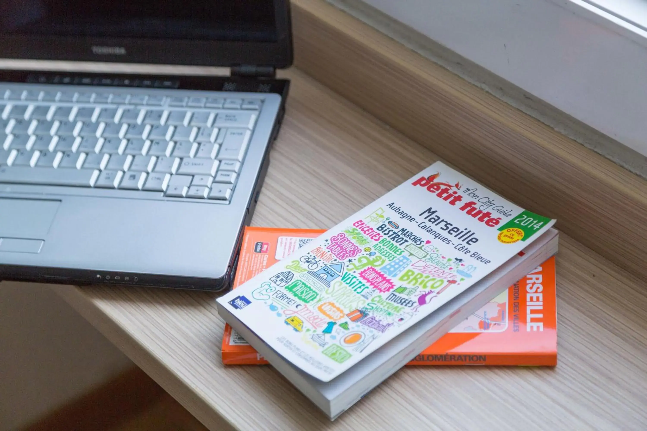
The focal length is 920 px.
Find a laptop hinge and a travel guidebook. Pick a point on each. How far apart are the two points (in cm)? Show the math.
Laptop hinge: pixel (253, 71), depth ~ 72.4 cm
Travel guidebook: pixel (374, 278), depth ~ 58.8 cm
Offset across the image ~ 17.7 cm
Depth offset = 72.4 - 58.8 = 13.6 cm
Straight-line distance = sqrt(offset across the image**2 + depth offset**2) = sqrt(17.7**2 + 13.6**2) = 22.3 cm
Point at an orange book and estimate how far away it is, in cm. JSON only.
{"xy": [462, 344], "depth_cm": 57.0}
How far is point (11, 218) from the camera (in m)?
0.645
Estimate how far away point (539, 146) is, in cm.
62.5
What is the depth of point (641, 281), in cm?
61.7
